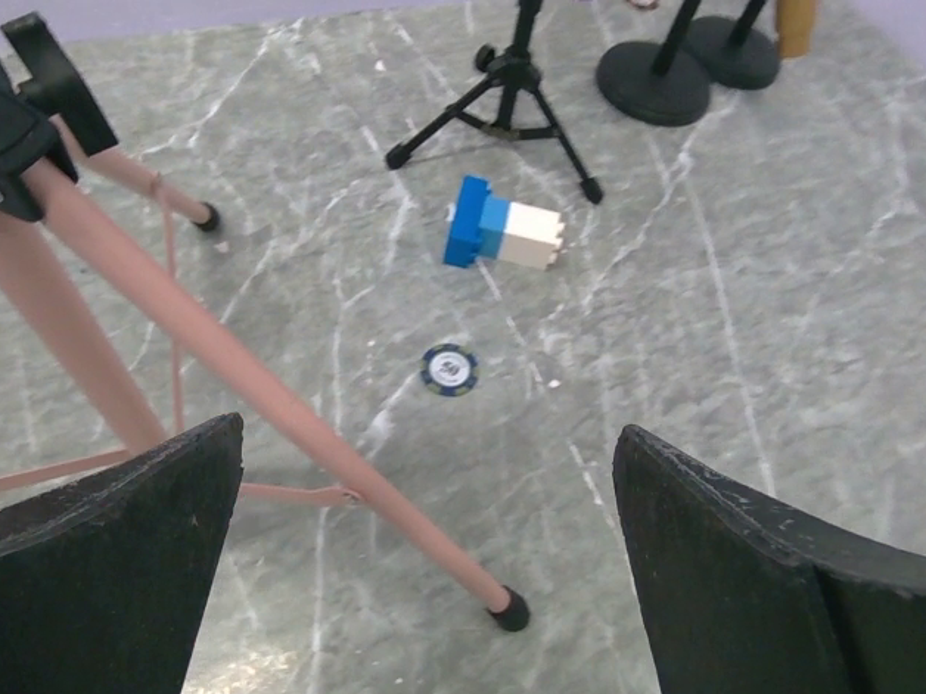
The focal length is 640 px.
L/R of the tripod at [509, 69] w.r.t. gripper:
right
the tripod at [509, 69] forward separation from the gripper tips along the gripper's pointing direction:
16 in
